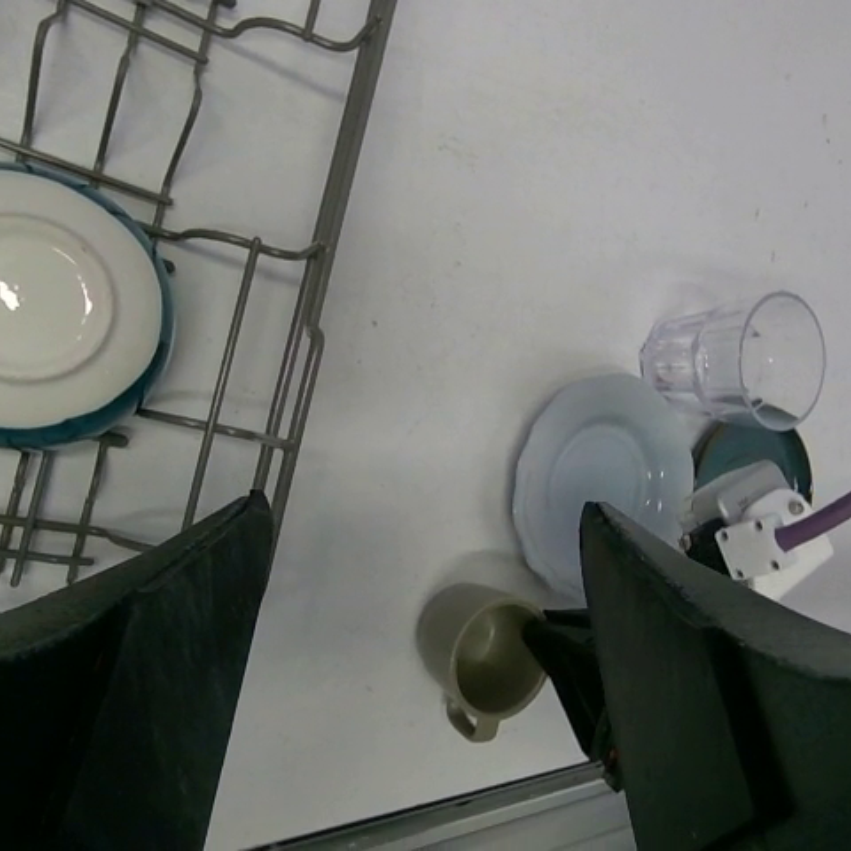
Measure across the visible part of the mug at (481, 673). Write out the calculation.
Physical size ≈ 8.5 cm
Edge pixels: (479, 585), (483, 739)
Size in pixels = √((483 - 479)² + (739 - 585)²) = 154 px
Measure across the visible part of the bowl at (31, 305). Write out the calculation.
Physical size ≈ 10.5 cm
Edge pixels: (30, 165), (30, 449)
Size in pixels = 449 - 165 = 284 px
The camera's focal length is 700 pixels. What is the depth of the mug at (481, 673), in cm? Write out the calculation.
Distance = focal length · physical size / size in pixels = 700 · 8.5 / 154 = 38.6 cm
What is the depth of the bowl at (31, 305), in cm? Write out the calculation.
Distance = focal length · physical size / size in pixels = 700 · 10.5 / 284 = 25.9 cm
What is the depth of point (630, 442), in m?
0.465
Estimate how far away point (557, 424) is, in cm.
43.0
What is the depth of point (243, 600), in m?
0.132
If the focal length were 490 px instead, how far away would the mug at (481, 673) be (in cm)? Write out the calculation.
Distance = focal length · physical size / size in pixels = 490 · 8.5 / 154 = 27.0 cm
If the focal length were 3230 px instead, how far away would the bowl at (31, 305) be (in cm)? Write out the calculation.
Distance = focal length · physical size / size in pixels = 3230 · 10.5 / 284 = 119.4 cm
